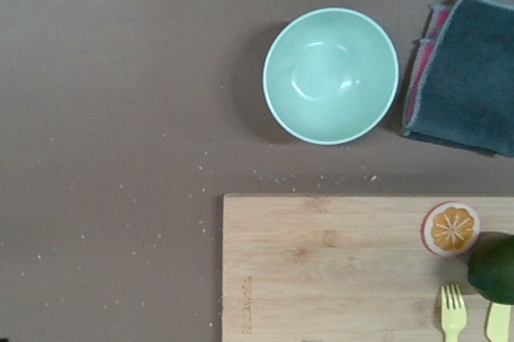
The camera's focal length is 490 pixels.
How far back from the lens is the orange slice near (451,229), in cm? approximately 49.7 centimetres
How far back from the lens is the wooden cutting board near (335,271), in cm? approximately 51.3 centimetres
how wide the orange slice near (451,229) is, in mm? approximately 59 millimetres
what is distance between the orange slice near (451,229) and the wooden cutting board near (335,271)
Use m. approximately 0.123 metres
